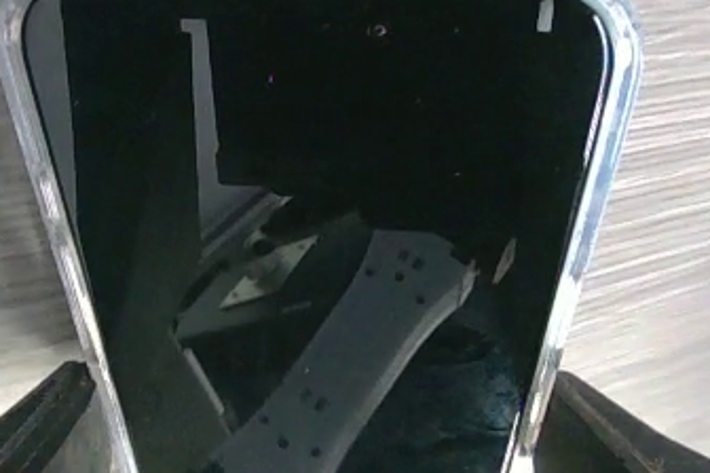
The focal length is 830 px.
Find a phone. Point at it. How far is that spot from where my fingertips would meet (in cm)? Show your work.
Where the fingertips would meet: pixel (327, 378), depth ≈ 14.9 cm
Phone: pixel (324, 146), depth ≈ 10.5 cm
Forward = object depth − fingertip depth = 10.5 − 14.9 = -4.4 cm
Right of the fingertips ≈ 0.1 cm
Down from the fingertips ≈ -3.5 cm
Distance = √(forward² + right² + down²) = √((-4.4)² + 0.1² + (-3.5)²) = 5.6 cm
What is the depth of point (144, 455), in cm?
14.7
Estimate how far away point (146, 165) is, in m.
0.11
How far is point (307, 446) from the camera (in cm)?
14.6
